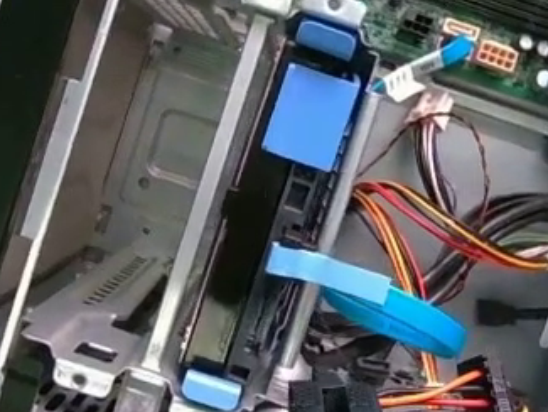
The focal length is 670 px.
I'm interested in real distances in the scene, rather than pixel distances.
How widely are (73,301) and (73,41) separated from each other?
0.331 ft

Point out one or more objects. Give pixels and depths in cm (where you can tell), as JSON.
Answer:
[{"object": "disk", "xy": [292, 183], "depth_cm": 19.5}, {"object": "blue ribbon cable", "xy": [371, 299]}]

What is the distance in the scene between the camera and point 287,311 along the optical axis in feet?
0.663

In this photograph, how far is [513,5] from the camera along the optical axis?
31.0 cm

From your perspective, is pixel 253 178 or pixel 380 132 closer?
pixel 253 178

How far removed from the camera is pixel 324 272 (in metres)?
0.184

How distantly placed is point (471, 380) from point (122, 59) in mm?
201

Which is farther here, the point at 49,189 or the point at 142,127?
the point at 142,127

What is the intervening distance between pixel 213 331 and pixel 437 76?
0.632ft

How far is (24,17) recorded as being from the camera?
0.556ft

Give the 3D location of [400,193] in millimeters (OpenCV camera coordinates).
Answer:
(56, -6, 292)

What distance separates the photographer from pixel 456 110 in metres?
0.334

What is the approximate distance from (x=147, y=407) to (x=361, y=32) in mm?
124

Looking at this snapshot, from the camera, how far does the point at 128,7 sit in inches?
10.66

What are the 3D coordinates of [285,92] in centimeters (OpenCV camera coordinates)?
(0.3, -3.2, 18.4)

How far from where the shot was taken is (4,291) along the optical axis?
7.25 inches

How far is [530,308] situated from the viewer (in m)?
0.343
